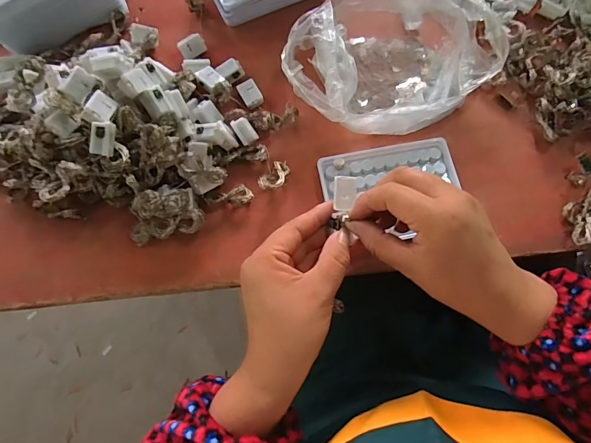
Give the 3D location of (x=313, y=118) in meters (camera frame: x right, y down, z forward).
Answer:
(0.020, -0.109, 0.414)

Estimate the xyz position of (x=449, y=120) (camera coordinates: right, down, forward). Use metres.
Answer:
(0.164, -0.108, 0.406)

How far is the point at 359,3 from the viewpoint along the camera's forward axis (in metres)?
0.404

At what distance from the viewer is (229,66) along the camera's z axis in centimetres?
41.4

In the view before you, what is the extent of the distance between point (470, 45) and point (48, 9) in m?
0.433

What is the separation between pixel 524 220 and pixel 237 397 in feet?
0.988

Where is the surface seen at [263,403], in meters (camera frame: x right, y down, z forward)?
(-0.019, 0.118, 0.273)

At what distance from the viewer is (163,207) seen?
0.365m

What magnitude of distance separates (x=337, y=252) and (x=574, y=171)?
27.1 centimetres

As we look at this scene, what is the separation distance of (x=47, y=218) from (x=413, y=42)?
419mm

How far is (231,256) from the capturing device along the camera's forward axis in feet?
1.235

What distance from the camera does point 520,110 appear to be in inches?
15.88

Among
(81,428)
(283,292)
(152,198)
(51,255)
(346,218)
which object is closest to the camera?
(283,292)

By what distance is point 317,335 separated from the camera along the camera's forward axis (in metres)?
0.281

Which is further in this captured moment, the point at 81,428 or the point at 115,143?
the point at 81,428

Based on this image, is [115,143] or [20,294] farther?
[20,294]

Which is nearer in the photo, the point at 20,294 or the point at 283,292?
the point at 283,292

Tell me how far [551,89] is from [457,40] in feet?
0.352

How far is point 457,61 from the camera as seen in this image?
0.386 m

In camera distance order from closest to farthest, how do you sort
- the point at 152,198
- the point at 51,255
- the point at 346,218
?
the point at 346,218 < the point at 152,198 < the point at 51,255

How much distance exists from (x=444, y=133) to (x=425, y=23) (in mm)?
132

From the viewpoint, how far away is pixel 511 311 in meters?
0.263

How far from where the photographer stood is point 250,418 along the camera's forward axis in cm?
27.2
